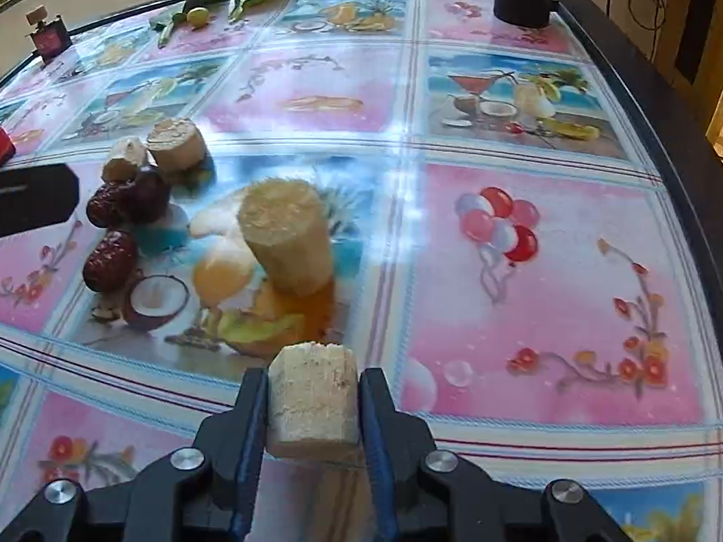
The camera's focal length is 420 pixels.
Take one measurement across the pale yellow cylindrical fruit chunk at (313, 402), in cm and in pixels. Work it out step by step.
True span ≈ 3.3 cm
Edge pixels: (313, 461), (315, 342)
Span in the image = √((315 − 313)² + (461 − 342)²) = 119 px
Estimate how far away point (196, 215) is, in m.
0.196
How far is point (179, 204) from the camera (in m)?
0.202
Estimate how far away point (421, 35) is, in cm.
28.6
